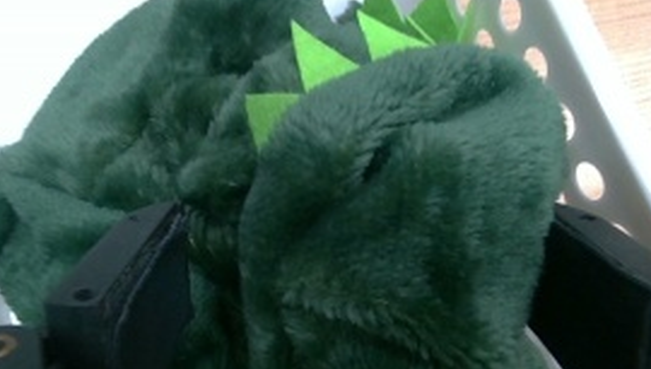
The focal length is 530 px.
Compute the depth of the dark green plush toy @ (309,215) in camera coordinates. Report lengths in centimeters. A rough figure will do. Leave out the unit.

8

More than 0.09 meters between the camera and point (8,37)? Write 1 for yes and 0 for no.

1

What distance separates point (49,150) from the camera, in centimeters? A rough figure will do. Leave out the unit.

13

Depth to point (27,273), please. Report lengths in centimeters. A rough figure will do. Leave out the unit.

13

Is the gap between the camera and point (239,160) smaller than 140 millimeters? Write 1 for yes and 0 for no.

1

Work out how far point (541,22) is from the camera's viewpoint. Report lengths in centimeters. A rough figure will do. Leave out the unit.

11

